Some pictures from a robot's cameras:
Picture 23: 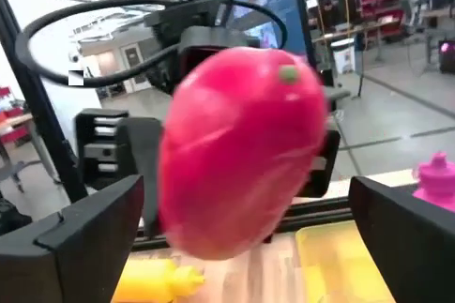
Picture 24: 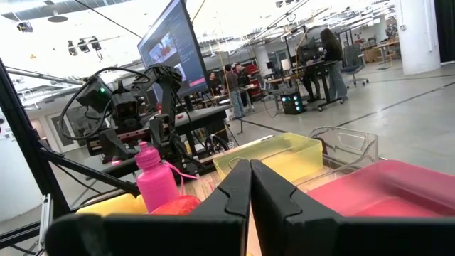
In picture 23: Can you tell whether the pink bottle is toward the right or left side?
right
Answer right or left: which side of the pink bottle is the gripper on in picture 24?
right
